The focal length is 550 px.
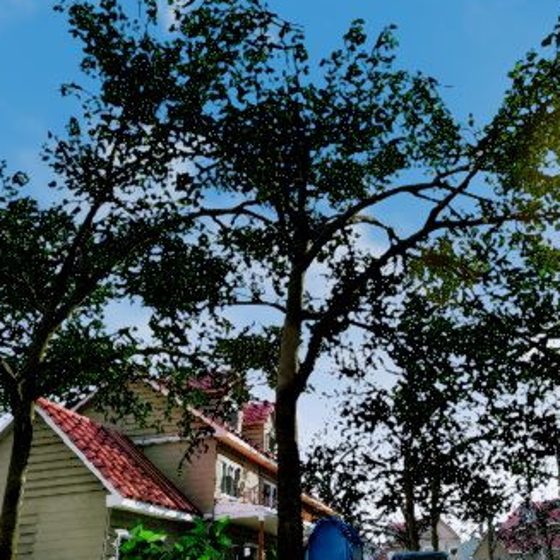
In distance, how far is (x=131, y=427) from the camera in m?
22.8

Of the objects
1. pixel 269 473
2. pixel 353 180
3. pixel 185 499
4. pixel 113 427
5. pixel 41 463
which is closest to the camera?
pixel 353 180

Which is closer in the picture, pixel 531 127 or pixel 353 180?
pixel 531 127

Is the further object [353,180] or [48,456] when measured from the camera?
[48,456]

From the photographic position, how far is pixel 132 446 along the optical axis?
72.3 feet

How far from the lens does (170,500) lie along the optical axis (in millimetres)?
18476

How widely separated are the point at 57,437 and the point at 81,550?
3.55 m

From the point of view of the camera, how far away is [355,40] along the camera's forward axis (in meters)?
8.86

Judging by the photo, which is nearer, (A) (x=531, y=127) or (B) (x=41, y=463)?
(A) (x=531, y=127)

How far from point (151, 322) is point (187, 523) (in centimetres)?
810

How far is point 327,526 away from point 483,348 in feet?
19.3

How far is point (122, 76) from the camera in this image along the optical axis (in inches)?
533

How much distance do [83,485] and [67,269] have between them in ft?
20.6

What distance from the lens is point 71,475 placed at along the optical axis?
17.0 m

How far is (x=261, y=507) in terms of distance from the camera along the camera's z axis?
1970 cm

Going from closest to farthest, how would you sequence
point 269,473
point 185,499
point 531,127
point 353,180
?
point 531,127
point 353,180
point 185,499
point 269,473

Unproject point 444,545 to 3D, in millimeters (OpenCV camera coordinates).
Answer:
(24148, 38788, 75252)

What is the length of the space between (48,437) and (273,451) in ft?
41.8

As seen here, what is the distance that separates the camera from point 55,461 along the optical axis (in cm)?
1736

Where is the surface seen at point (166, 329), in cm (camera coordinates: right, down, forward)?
(-318, 153, 1689)

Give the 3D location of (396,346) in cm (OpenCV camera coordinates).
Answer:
(221, 126, 990)

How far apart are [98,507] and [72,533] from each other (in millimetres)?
911

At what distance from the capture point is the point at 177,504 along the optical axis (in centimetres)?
1882
